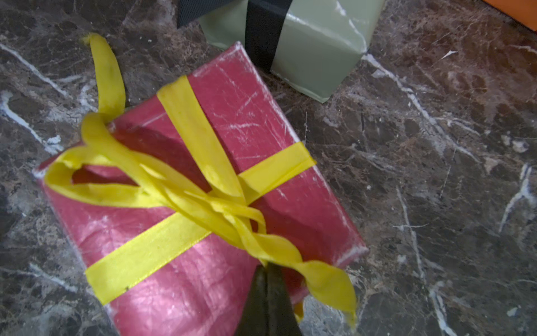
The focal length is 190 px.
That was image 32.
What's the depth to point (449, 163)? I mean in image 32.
0.184m or so.
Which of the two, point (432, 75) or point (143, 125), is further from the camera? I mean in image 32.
Probably point (432, 75).
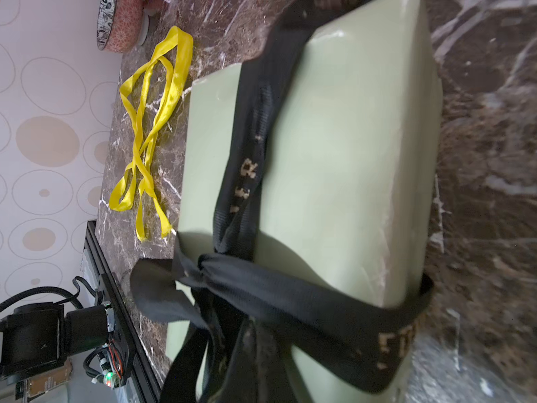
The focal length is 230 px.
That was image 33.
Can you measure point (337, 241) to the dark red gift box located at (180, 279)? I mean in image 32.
I'd say 0.082m.
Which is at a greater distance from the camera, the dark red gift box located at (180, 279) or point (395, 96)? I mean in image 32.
I'd go with point (395, 96).
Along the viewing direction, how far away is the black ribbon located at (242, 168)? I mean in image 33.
Depth: 0.103m.
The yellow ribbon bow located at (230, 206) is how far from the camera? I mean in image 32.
I'd say 0.091m.
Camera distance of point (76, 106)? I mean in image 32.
Roughly 0.175m from the viewpoint.
